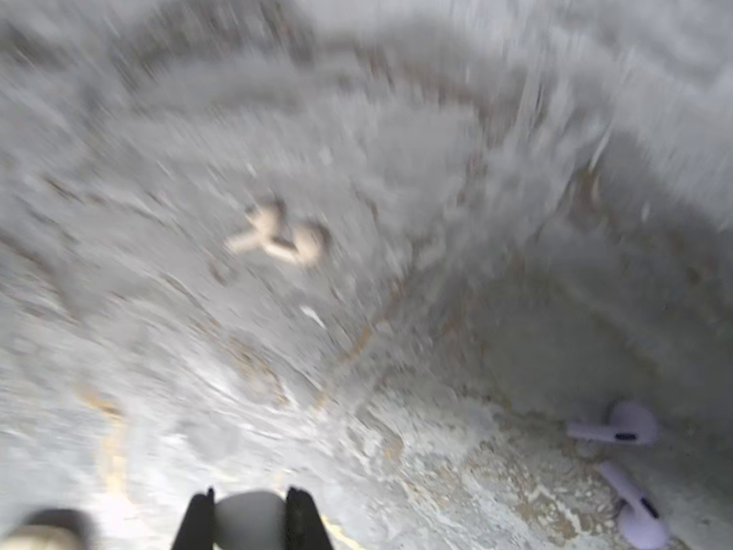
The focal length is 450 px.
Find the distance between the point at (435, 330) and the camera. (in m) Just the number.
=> 0.233
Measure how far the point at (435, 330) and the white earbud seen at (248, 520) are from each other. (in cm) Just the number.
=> 15.9
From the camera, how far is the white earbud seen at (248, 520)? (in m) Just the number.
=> 0.084
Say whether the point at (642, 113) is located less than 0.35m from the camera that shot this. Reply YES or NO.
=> YES.
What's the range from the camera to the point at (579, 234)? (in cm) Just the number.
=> 24.6
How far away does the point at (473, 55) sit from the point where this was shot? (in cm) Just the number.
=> 25.5
